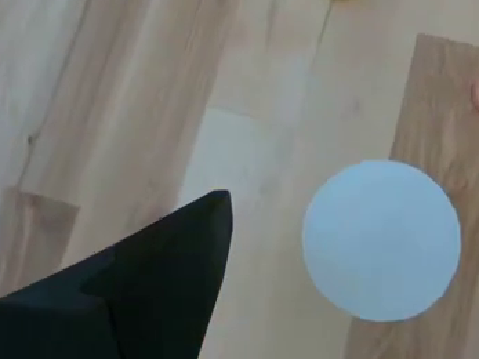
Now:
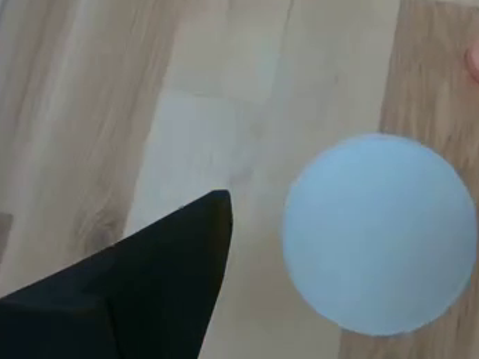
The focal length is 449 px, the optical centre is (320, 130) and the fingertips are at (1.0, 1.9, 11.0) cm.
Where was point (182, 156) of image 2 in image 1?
[221, 167]
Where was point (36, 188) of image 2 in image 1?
[98, 185]
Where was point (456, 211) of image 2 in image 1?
[443, 228]
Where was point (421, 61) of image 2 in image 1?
[432, 93]
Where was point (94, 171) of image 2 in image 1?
[147, 174]
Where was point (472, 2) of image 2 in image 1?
out of view
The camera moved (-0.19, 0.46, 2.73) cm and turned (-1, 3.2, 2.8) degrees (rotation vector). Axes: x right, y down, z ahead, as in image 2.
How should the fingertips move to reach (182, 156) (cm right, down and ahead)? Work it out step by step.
Same point in image 1: (221, 167)
Lens distortion: small
With the camera's turn undone = (221, 167) rotated by (1, -3.2, -2.8) degrees = (196, 165)
Parallax in x = 196 - 182 = 14 px
Pixels from centre = 196 - 320 = -124 px
Depth = (focal length · move right - pixels from centre · move ahead) / parallax = (449 · (-0.19) - (-124) · 2.73) / 14 = (-85.31 - (-338.52)) / 14 = 253.21 / 14 = 18.1 cm
Right of the camera = (x - centre x) · depth / focal length = (182 - 320) · 18.1 / 449 = -5.6 cm
Down from the camera = (y - centre y) · depth / focal length = (156 - 130) · 18.1 / 449 = 1.0 cm
Offset = (right, down, depth) - fingertips = (-5.6, 1.0, 18.1) - (1.0, 1.9, 11.0) = (-6.6, -0.9, 7.1) cm
Between the fingers? no
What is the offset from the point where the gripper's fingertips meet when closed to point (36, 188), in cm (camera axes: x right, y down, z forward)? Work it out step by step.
Same point in image 1: (98, 185)
Lens distortion: small
With the camera's turn undone = (98, 185) rotated by (1, -3.2, -2.8) degrees = (69, 190)
Parallax in x = 69 - 36 = 33 px
Pixels from centre = 69 - 320 = -251 px
Depth = (focal length · move right - pixels from centre · move ahead) / parallax = (449 · (-0.19) - (-251) · 2.73) / 33 = (-85.31 - (-685.23)) / 33 = 599.92 / 33 = 18.2 cm
Right of the camera ≈ -11.7 cm
Down from the camera ≈ 2.4 cm
Offset = (right, down, depth) - fingertips = (-11.7, 2.4, 18.2) - (1.0, 1.9, 11.0) = (-12.7, 0.5, 7.2) cm
Between the fingers? no
